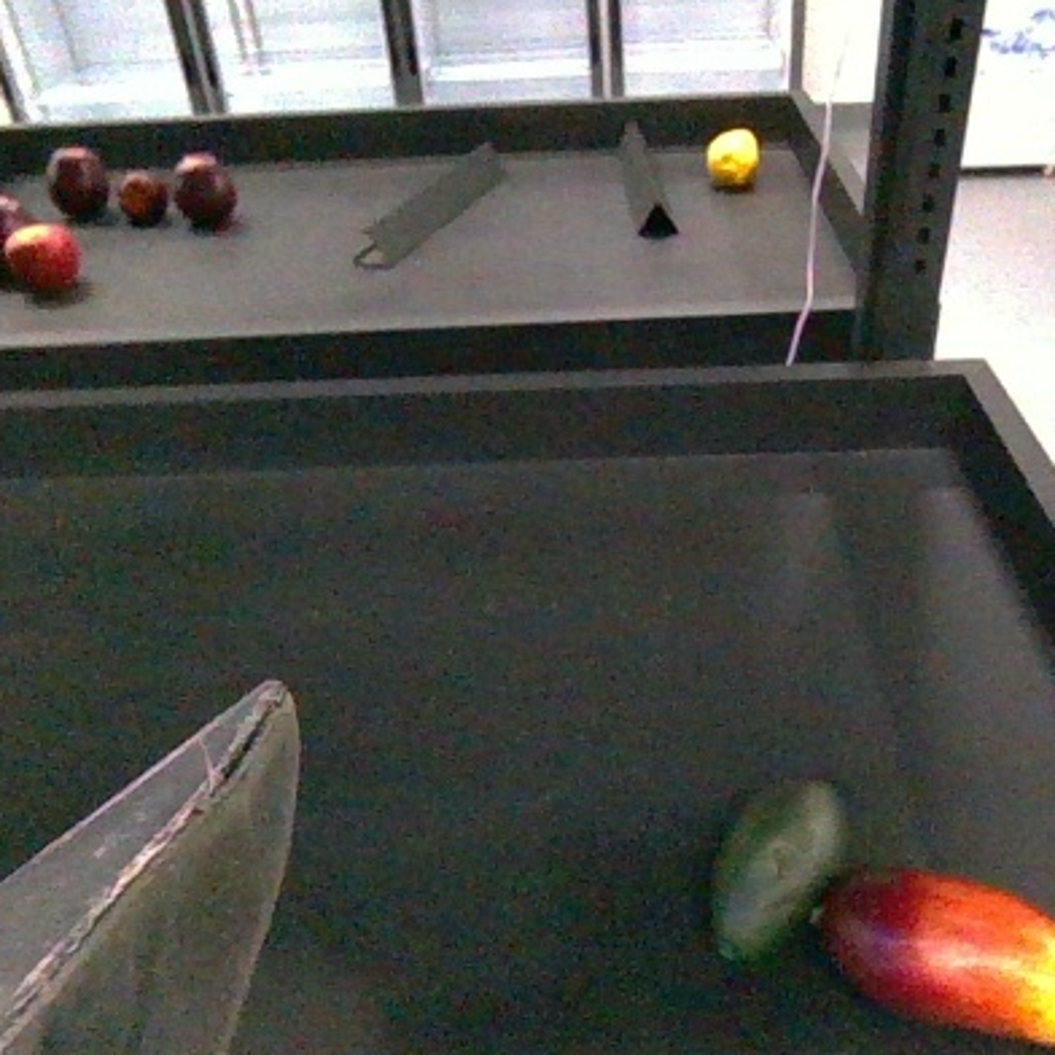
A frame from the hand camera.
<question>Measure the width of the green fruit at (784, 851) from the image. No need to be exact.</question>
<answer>~5 cm.</answer>
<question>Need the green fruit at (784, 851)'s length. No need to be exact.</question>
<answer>~9 cm.</answer>
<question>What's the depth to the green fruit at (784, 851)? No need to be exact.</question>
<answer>~50 cm.</answer>
